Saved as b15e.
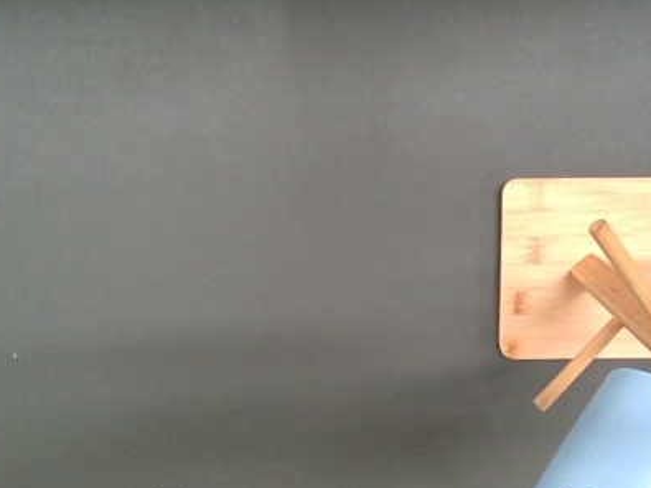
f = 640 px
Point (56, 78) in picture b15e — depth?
Estimated at 0.59 meters.
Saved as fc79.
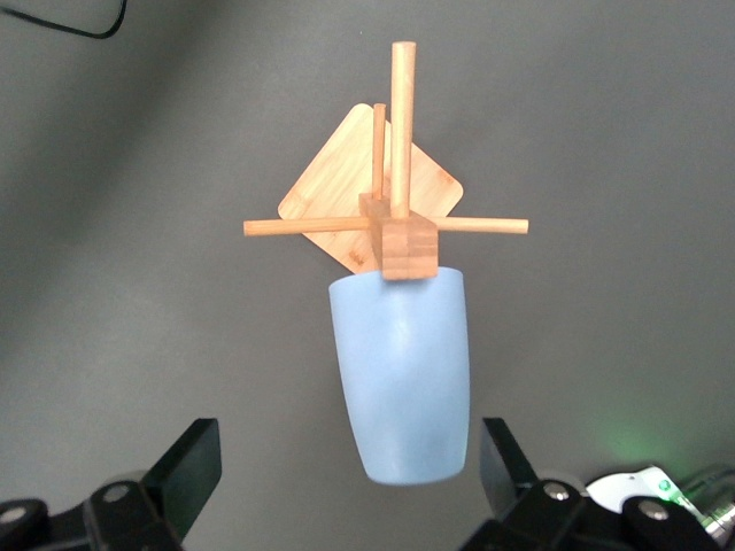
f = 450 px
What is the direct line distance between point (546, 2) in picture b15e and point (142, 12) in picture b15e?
About 0.34 meters apart.
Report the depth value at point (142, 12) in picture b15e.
Point (142, 12) in picture b15e sits about 0.57 meters away.
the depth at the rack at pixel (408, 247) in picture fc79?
About 0.20 meters.
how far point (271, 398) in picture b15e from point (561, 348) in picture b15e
I'd say 0.27 meters.
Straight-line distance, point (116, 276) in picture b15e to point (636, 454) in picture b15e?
Straight line: 0.49 meters.
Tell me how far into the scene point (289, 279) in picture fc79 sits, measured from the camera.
Somewhere near 0.55 meters.
